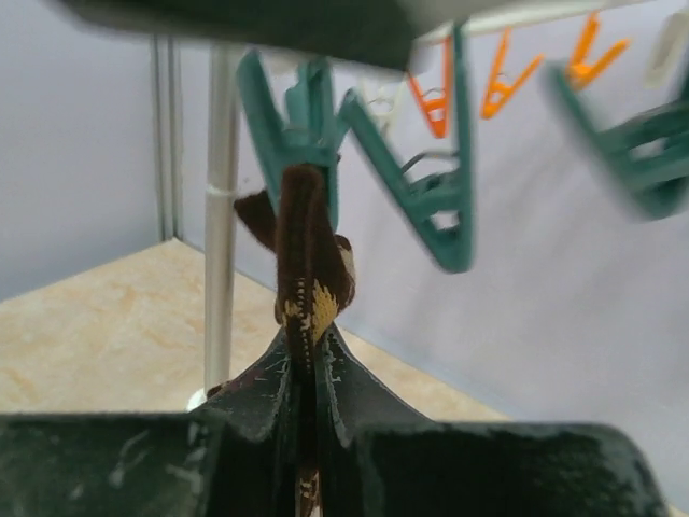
the brown-and-tan argyle knit sock at x=304, y=248 depth: 0.106 m.
distance between the spot at x=30, y=364 and the brown-and-tan argyle knit sock at x=304, y=248: 0.525 m.
the spot at x=637, y=304 camera distance: 0.450 m.
